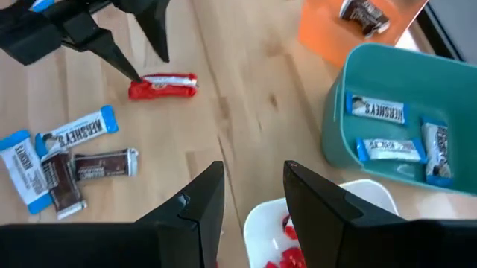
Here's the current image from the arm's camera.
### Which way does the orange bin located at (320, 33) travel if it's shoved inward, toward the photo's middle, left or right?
left

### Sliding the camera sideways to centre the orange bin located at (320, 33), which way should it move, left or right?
right

